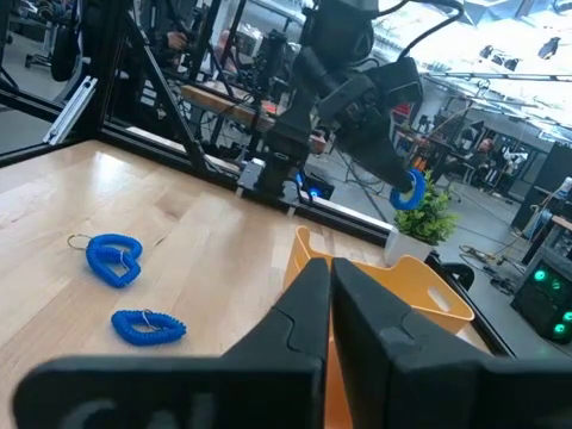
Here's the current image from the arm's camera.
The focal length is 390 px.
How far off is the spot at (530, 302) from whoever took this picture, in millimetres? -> It's roughly 3244 millimetres from the lens.
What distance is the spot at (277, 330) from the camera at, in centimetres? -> Around 6.6 centimetres.
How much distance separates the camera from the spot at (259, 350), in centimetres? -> Roughly 6.0 centimetres.
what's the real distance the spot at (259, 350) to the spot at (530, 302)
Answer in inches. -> Close to 152.3 inches.
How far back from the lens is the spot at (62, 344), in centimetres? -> It's about 29.4 centimetres away.
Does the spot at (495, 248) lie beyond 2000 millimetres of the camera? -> yes
